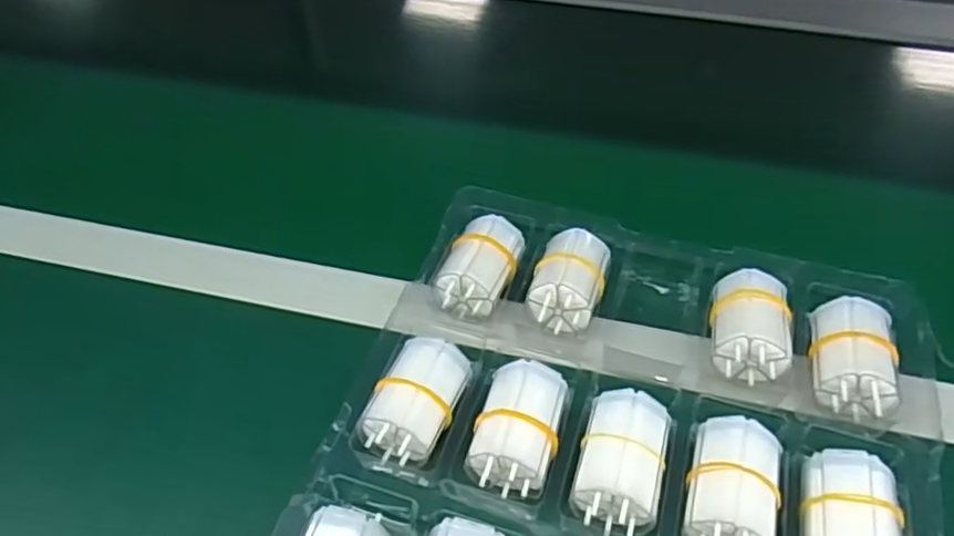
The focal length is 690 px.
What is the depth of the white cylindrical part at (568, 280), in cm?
40.4
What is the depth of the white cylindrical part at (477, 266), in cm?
40.9
